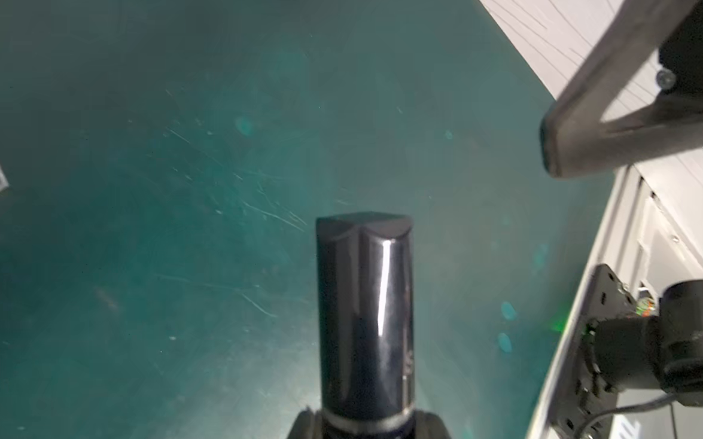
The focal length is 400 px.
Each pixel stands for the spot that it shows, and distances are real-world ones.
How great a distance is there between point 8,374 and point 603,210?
1.930 feet

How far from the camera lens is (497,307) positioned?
0.372 m

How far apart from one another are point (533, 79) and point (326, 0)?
303 mm

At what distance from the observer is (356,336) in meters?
0.075

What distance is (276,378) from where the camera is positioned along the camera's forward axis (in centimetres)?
26.2

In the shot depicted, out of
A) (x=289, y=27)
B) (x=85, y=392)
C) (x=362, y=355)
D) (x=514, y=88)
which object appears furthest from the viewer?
(x=514, y=88)

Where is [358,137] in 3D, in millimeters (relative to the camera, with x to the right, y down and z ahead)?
(7, -67, 348)

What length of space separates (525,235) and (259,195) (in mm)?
285

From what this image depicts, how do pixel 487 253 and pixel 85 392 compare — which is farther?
pixel 487 253

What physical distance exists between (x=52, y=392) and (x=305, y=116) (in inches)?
8.93

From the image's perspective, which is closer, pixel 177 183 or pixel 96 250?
pixel 96 250

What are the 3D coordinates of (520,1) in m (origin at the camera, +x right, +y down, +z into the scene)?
(0.220, -0.265, 0.506)

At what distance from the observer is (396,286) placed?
75 mm

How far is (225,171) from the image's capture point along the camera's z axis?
0.926 ft

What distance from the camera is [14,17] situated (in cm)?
24.4

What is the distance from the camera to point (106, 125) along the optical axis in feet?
0.831

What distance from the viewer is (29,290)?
0.215m

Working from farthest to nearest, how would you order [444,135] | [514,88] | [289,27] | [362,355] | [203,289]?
[514,88]
[444,135]
[289,27]
[203,289]
[362,355]

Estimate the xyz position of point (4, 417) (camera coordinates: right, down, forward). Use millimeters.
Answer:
(-162, 87, 198)

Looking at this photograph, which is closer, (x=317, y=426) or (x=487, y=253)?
(x=317, y=426)

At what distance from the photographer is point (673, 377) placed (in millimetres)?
327

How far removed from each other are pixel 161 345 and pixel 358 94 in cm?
24.2

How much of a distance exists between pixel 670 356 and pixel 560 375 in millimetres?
93
